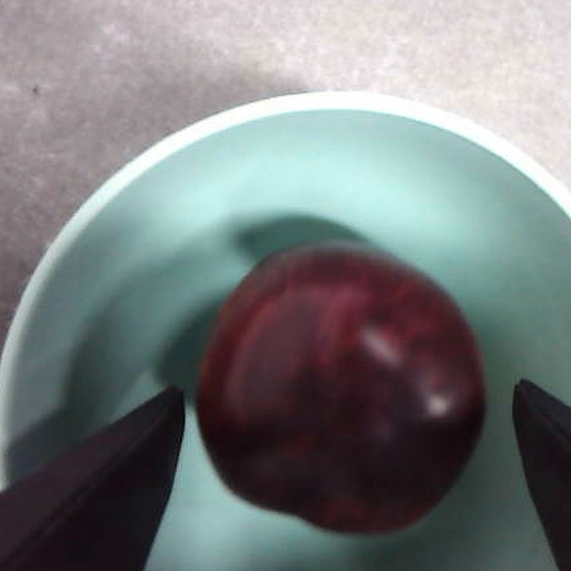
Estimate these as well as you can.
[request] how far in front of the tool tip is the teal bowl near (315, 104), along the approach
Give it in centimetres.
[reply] 0.9 centimetres.
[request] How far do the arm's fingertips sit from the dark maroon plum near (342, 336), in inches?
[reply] 0.9 inches.
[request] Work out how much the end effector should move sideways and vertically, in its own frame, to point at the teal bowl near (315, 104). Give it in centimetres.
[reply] Left: 0.8 centimetres, then up: 5.8 centimetres.
